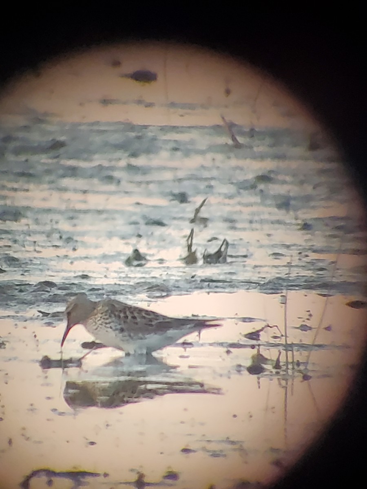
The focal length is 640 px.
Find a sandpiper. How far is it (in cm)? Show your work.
Location: (129, 325)
Endpoints: (67, 317), (218, 325)
Size in pixels = √((218 - 67)² + (325 - 317)²) = 151 px
Physical size ≈ 16.6 cm
Depth = focal length × physical size / size in pixels = 640 × 16.6 / 151 = 70.4 cm
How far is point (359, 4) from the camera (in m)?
0.69
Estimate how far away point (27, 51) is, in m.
0.69
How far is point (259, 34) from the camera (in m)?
0.69
